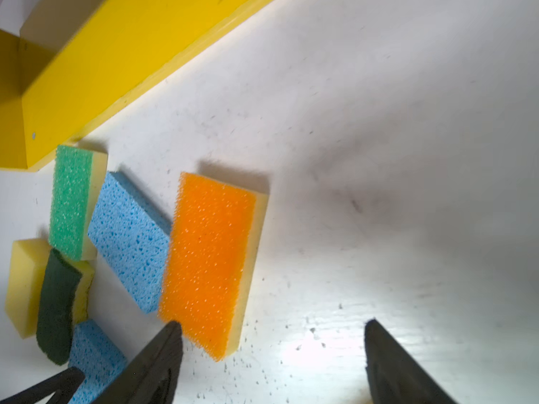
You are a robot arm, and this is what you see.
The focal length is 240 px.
Passing an item from the spot of the orange sponge at 221,212 to the spot of the green sponge at 79,165, which image direction does it move: right or left?
left
Would it be false to say the orange sponge at 221,212 is to the left of the green sponge at 79,165 from the camera's view?
yes
Suppose you stand behind the camera facing the same way. Which shoulder, right or left, is the light blue sponge at 129,231 farther from?
right
Turned upside down by a half turn, would the image show the light blue sponge at 129,231 in its left half?
no
Subtracting the camera distance of the green sponge at 79,165 from that of the orange sponge at 221,212, is the result positive or negative?
negative
